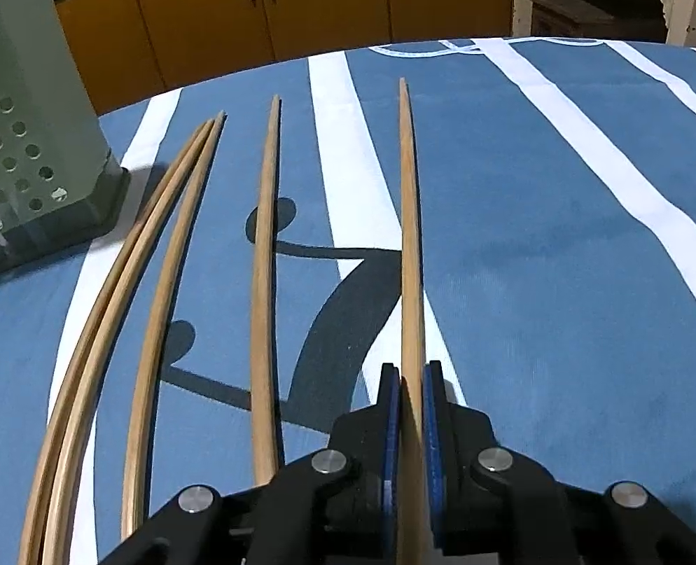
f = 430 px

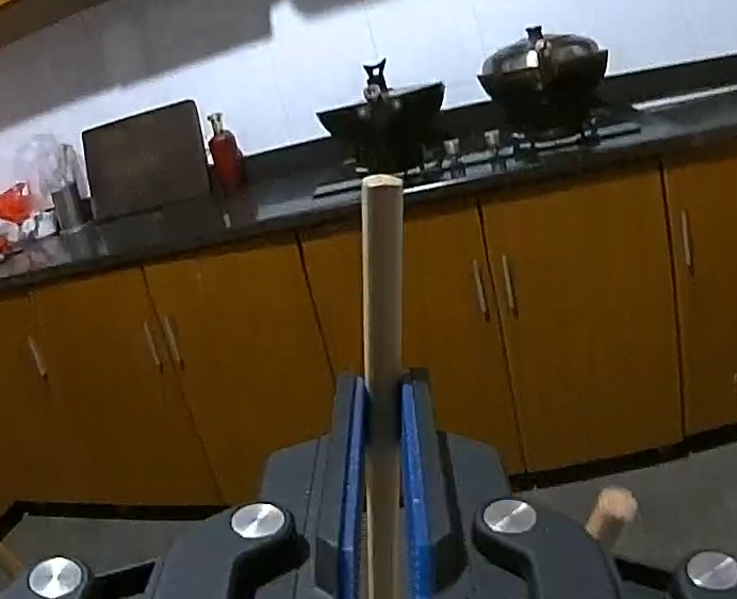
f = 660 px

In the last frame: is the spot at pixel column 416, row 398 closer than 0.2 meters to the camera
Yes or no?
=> yes
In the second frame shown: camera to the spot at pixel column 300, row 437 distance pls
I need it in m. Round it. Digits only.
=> 1.52
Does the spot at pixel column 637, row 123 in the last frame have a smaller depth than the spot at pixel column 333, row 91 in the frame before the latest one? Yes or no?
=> no
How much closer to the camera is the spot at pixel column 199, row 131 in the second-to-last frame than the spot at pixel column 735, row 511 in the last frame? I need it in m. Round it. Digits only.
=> 0.93
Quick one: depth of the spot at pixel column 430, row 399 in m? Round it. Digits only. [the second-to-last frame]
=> 0.10
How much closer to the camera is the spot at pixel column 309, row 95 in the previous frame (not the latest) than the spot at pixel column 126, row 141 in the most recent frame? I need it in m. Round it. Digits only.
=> 1.63
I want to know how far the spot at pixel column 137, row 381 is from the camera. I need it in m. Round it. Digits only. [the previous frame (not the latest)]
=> 0.14
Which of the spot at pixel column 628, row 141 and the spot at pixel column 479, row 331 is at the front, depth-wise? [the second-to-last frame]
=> spot at pixel column 479, row 331
